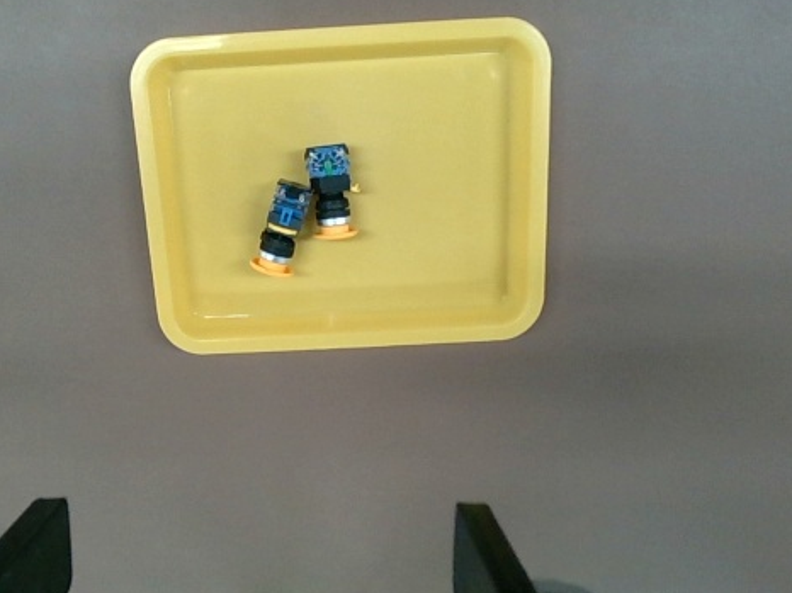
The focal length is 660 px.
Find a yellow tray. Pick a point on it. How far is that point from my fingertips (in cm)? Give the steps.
Where the fingertips would meet: pixel (270, 519), depth ≈ 16.4 cm
Yellow tray: pixel (446, 175), depth ≈ 56.6 cm
Forward = object depth − fingertip depth = 56.6 − 16.4 = 40.2 cm
Right of the fingertips ≈ 12.5 cm
Down from the fingertips ≈ -14.9 cm
Straight-line distance = √(forward² + right² + down²) = √(40.2² + 12.5² + (-14.9)²) = 44.7 cm
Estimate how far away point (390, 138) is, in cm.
55.9
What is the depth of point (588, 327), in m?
0.595
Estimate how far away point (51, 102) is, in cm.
55.7
